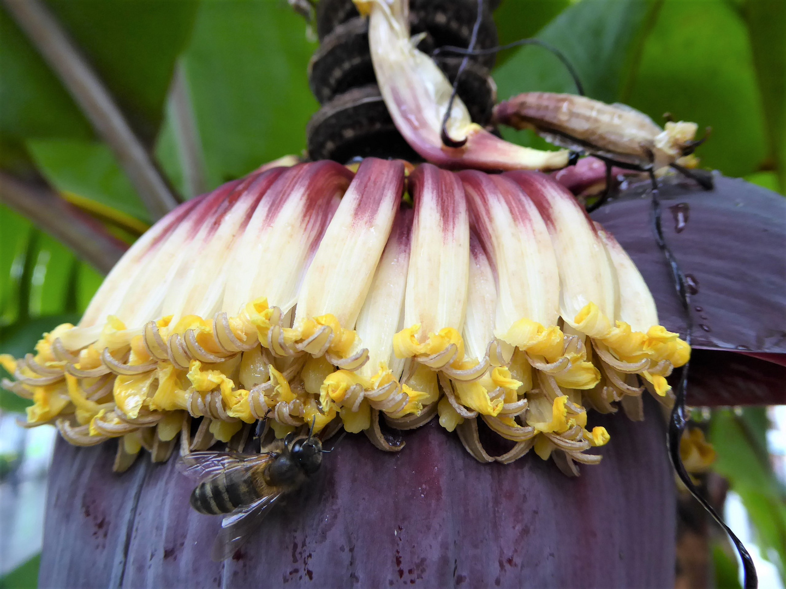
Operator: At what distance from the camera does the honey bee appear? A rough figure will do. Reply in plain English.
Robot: It's 64 mm away.
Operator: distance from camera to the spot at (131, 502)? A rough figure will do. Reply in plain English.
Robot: The spot at (131, 502) sits about 72 mm away.
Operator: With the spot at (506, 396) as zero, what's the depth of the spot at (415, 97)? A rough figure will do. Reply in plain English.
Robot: By about 26 mm.
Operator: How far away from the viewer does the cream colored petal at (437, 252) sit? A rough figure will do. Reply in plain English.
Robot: It's about 69 mm away.
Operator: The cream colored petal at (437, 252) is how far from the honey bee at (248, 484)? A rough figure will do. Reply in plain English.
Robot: They're about 31 mm apart.
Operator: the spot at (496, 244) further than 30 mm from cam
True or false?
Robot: true
